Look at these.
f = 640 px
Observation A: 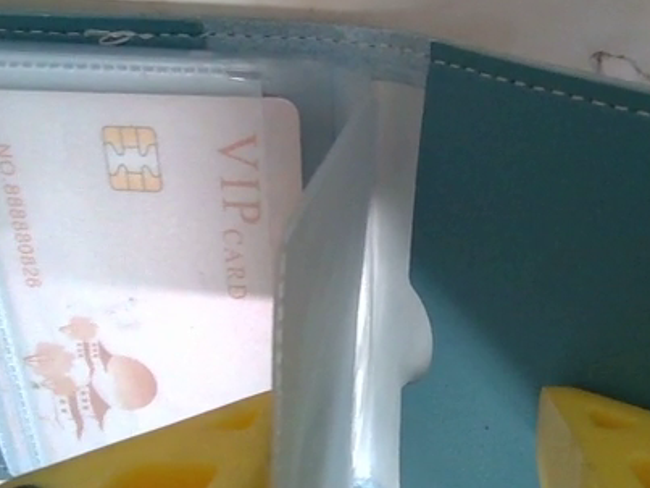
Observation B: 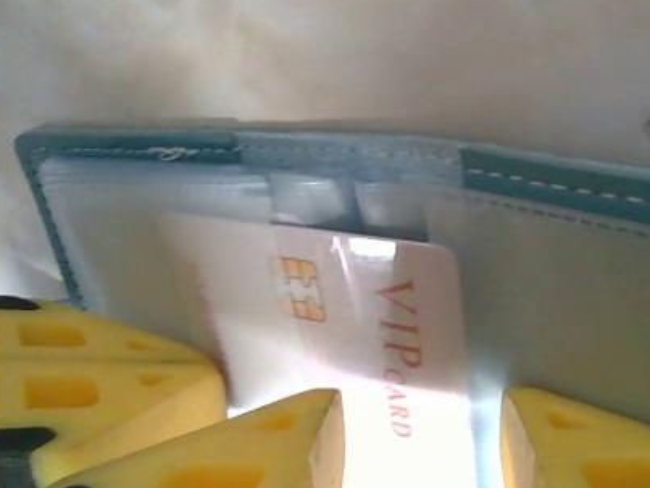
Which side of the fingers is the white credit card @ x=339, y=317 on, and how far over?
0.013m to the left
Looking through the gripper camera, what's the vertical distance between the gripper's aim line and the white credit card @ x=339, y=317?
0.009m up
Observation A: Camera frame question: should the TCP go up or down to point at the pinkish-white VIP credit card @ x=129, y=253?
up
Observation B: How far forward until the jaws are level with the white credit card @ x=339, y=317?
0.012m
